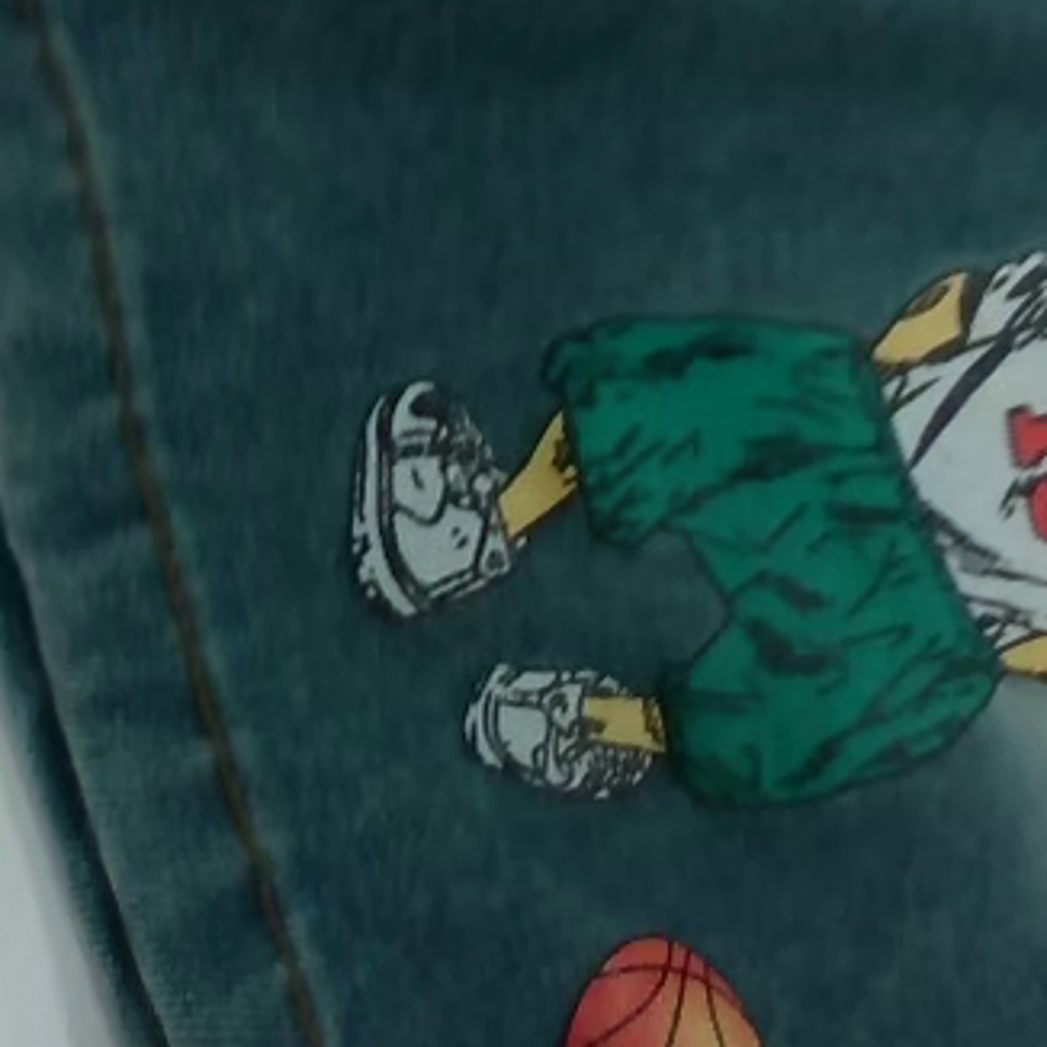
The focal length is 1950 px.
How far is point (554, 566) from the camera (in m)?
0.219
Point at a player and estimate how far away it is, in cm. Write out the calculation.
Location: (961, 505)
Edge pixels: (804, 330), (875, 777)
Apparent size = sqrt((875 - 804)^2 + (777 - 330)^2) = 453 px
True size: about 5.6 cm
Distance from the camera = focal length * true size / apparent size = 1950 * 5.6 / 453 = 24.1 cm
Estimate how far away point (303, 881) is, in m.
0.195
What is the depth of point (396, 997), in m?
0.198
